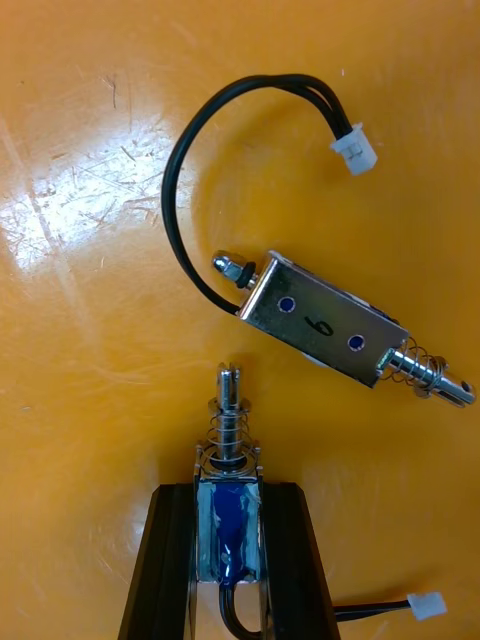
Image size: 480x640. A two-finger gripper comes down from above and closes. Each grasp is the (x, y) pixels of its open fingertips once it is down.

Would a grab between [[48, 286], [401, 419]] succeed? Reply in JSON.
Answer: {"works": false, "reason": "slips"}

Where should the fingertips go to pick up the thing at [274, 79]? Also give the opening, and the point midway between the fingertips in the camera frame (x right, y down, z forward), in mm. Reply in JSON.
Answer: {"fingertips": [[265, 384], [343, 27]], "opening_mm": 72, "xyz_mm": [14, -17, 80]}

